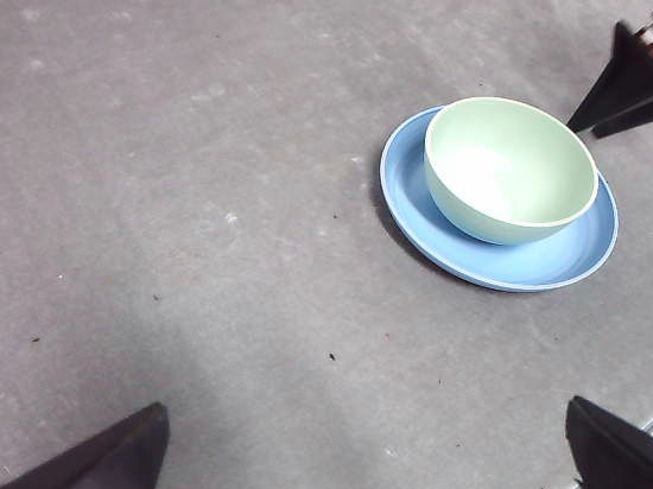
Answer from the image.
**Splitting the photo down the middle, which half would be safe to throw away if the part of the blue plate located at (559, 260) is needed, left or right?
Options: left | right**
left

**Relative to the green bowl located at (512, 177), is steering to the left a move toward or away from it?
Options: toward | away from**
away from

